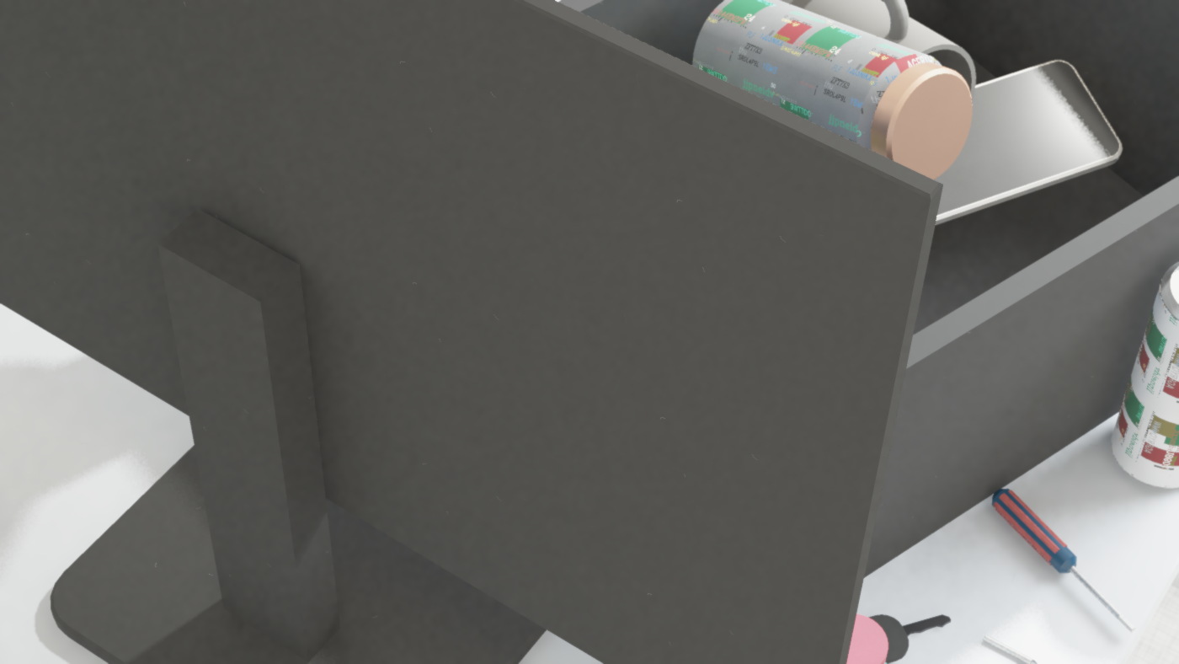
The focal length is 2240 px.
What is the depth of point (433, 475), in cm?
97.3
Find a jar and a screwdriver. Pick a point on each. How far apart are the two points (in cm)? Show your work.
Jar: pixel (840, 80), depth ≈ 113.7 cm
Screwdriver: pixel (1047, 543), depth ≈ 116.7 cm
Difference in the image plane ≈ 26.2 cm
Depth difference = 116.7 - 113.7 = 3.0 cm
Total distance = √(difference in the image plane² + depth difference²) = √(26.2² + 3.0²) = 26.4 cm
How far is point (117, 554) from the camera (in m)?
1.153
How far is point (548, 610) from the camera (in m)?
0.989
